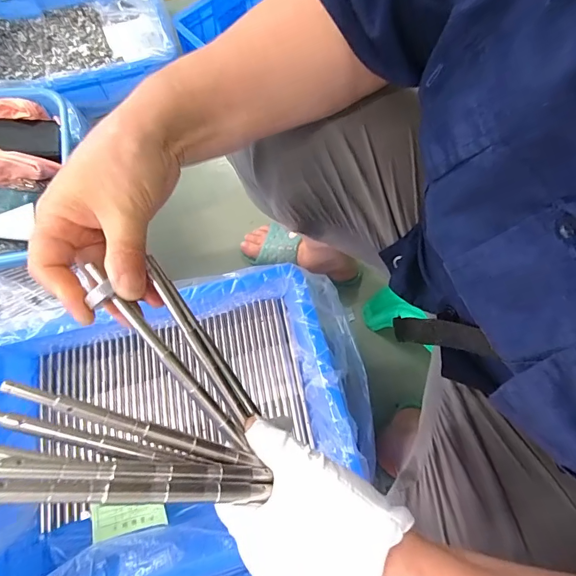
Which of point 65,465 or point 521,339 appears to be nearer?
point 65,465

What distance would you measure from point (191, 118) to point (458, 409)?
0.34m

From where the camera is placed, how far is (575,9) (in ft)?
0.48

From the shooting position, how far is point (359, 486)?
21.0 centimetres

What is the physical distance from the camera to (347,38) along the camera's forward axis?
260 mm

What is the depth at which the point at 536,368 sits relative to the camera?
0.19 metres

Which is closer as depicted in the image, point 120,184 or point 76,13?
point 120,184

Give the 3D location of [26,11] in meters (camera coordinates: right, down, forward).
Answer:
(-0.570, -0.607, 0.781)

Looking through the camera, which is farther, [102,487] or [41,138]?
[41,138]

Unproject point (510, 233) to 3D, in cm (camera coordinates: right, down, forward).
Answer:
(12.3, -3.2, 20.9)

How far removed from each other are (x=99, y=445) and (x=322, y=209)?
0.29m

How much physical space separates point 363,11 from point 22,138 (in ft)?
1.88

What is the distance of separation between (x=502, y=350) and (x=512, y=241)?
7.0cm

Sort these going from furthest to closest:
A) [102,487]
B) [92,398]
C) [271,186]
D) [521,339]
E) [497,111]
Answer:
1. [92,398]
2. [271,186]
3. [521,339]
4. [497,111]
5. [102,487]

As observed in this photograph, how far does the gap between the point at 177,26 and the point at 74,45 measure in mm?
254

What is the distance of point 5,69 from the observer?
2.515 ft

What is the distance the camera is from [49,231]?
205 millimetres

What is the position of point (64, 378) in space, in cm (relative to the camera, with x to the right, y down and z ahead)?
(-31.1, 12.3, 52.8)

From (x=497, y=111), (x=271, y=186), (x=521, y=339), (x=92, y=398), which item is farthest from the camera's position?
(x=92, y=398)

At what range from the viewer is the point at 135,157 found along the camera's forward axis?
203 mm

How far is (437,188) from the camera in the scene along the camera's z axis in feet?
0.78

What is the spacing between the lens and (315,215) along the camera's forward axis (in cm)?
39.3

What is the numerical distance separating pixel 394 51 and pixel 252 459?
29.1cm
